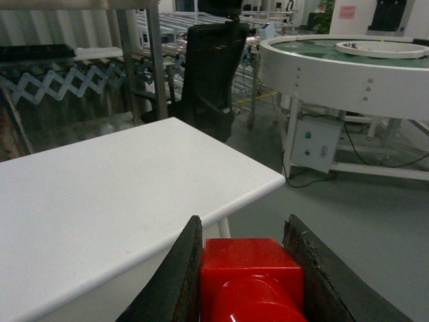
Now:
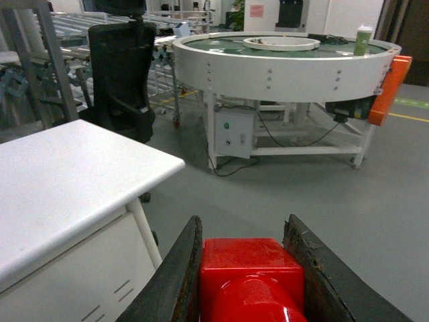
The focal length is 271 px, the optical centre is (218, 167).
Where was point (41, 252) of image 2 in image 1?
[144, 258]
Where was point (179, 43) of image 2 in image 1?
[267, 44]
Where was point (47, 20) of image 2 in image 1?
[155, 20]
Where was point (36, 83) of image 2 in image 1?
[133, 77]
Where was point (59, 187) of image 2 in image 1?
[159, 188]
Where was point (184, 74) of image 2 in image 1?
[268, 77]
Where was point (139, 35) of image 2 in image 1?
[232, 35]
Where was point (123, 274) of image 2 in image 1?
hidden
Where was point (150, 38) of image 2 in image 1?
[242, 39]
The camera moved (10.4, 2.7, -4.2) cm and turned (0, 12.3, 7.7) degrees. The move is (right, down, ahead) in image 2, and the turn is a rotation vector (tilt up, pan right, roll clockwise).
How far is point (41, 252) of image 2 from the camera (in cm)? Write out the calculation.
Same point in image 1: (144, 258)
Lens distortion: small
Corrected for the turn = (144, 258) rotated by (0, -12.3, -7.7) degrees = (91, 279)
Shift in x = 91 - 41 = 50 px
Pixels from centre = 91 - 218 = -127 px
Depth = (focal length · move right - pixels from centre · move ahead) / shift = (271 · 10.4 - (-127) · (-4.2)) / 50 = (2818.4 - 533.4) / 50 = 2285 / 50 = 45.7 cm
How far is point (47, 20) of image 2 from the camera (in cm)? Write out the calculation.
Same point in image 1: (155, 20)
Lens distortion: small
Corrected for the turn = (155, 20) rotated by (0, -12.3, -7.7) degrees = (68, 22)
Shift in x = 68 - 47 = 21 px
Pixels from centre = 68 - 218 = -150 px
Depth = (focal length · move right - pixels from centre · move ahead) / shift = (271 · 10.4 - (-150) · (-4.2)) / 21 = (2818.4 - 630) / 21 = 2188.4 / 21 = 104.2 cm
